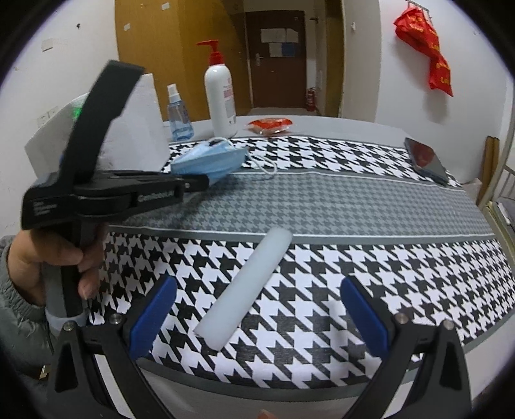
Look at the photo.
[request] I'm about to grab the white foam stick seen at (248, 287). How wide is it?
(A) 0.04 metres
(B) 0.07 metres
(C) 0.11 metres
(D) 0.02 metres
[reply] D
[request] If I'm looking through this camera, how far away is the table runner seen at (322, 200)?
(A) 0.41 metres
(B) 0.21 metres
[reply] B
